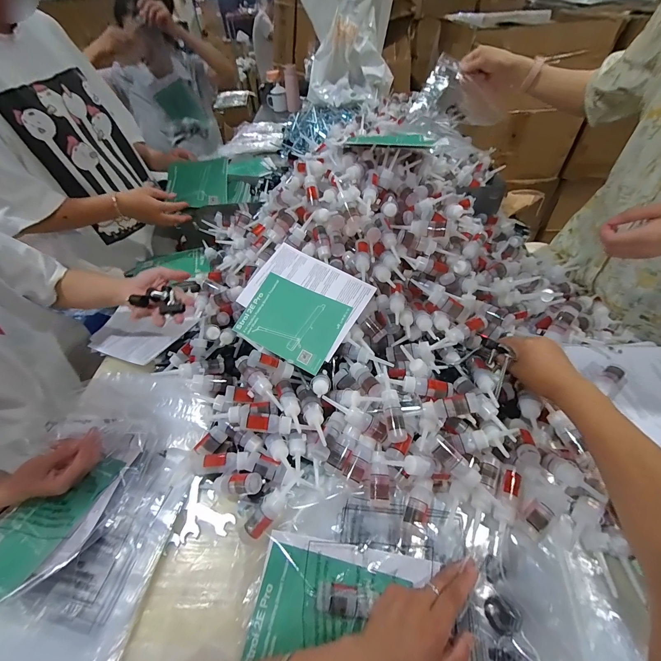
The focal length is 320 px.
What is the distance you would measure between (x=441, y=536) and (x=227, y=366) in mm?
416

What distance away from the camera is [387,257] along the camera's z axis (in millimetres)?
573

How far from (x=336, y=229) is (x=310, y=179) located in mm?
145

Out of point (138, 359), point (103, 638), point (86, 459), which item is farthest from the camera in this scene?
point (138, 359)

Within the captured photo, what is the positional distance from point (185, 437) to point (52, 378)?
36.0 cm

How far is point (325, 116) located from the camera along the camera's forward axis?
110.1 centimetres

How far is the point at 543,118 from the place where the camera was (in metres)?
1.305

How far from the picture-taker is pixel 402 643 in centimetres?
30.4

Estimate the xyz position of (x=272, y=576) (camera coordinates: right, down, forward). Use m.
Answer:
(-0.071, 0.300, 0.391)

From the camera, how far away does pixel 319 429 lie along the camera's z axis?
1.461ft

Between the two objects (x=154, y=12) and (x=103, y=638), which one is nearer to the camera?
(x=103, y=638)

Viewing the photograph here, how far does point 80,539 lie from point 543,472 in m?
0.611

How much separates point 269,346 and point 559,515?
45.2cm

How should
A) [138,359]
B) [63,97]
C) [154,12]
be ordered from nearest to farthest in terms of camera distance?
[138,359] → [63,97] → [154,12]

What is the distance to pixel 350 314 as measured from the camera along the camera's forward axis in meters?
0.512

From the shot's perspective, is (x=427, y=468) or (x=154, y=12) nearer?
(x=427, y=468)

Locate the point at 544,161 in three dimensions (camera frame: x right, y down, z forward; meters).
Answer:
(0.958, -0.757, 1.431)

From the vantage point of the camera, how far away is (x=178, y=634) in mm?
373

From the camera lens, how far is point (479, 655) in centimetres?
33.7

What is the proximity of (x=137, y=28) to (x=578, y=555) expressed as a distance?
171.3cm

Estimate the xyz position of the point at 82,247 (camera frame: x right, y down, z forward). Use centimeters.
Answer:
(-59.0, -19.6, 75.9)

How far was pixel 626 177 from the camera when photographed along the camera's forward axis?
1.790 feet
